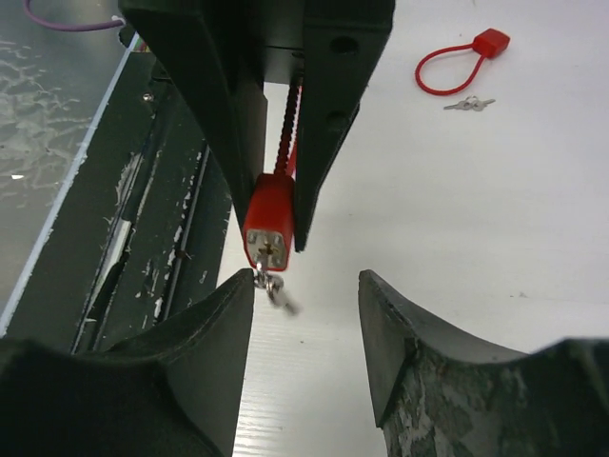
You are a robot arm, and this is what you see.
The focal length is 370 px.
Note to self: check how much farther pixel (45,282) is from the camera than pixel (415,316). I need it in centimeters. Format: JSON
=> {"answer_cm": 22.4}
Pixel (429,251) and pixel (256,439): which is further from the camera? Format: JSON
=> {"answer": "pixel (429,251)"}
What is the distance between the camera and pixel (549,289) (centimeters)? Format: JSON
=> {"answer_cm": 32.6}
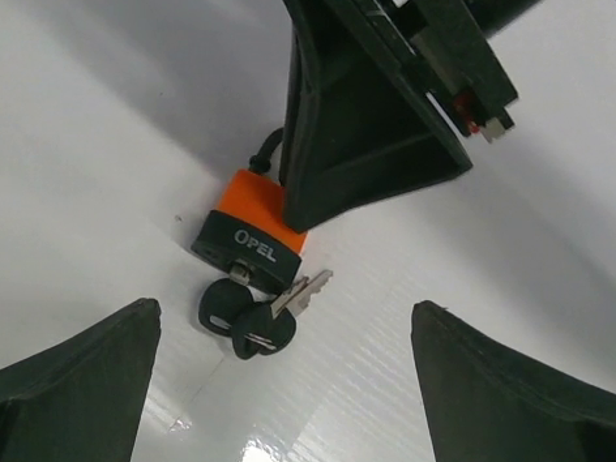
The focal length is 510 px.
Note to self: check how much farther pixel (30,330) is from the camera than pixel (504,449). I need it in centimeters. Format: JSON
=> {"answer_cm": 11.0}
Pixel (458,145) and pixel (406,219): which is further from the camera? Format: JSON
=> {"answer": "pixel (406,219)"}
What is the distance between the camera and pixel (431,358) (centimeters)? Format: JSON
=> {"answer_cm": 12.8}
